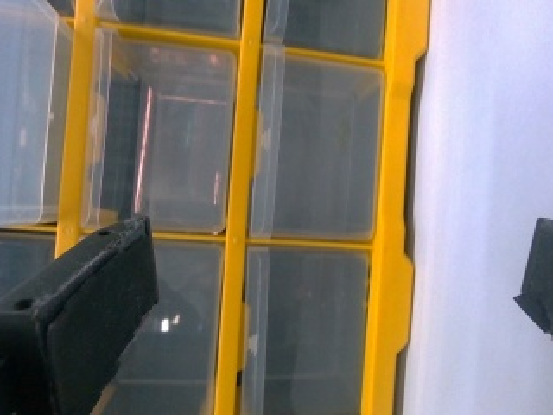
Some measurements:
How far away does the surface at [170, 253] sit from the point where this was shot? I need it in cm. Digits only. 23.3
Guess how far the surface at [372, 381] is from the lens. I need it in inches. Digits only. 9.2
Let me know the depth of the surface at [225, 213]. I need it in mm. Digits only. 236
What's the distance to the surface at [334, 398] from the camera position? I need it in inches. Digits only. 9.6
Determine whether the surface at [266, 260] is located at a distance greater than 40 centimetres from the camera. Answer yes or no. No
